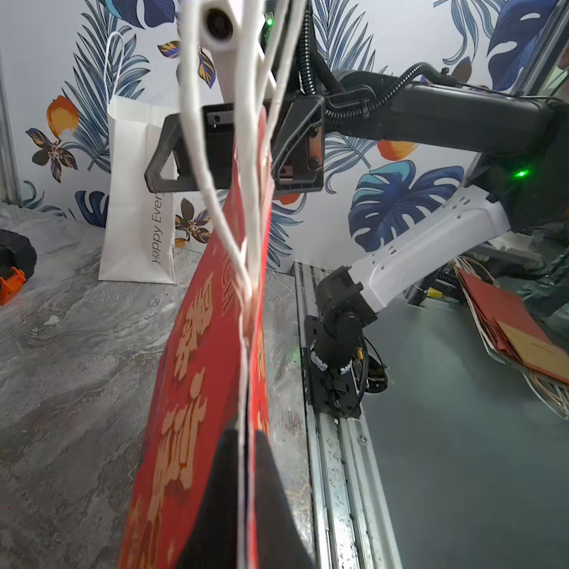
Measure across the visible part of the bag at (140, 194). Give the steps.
Real size ~ 33.4 cm
Endpoints: (136, 281), (145, 103)
Apparent size = sqrt((145 - 136)**2 + (281 - 103)**2) = 178 px
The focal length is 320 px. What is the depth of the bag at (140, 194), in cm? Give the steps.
Depth = focal length * real size / apparent size = 320 * 33.4 / 178 = 60.0 cm
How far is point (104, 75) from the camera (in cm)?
65.8
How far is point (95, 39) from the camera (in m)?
0.629
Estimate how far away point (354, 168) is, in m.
0.687
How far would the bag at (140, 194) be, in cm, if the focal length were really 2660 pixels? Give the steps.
Depth = focal length * real size / apparent size = 2660 * 33.4 / 178 = 499.1 cm
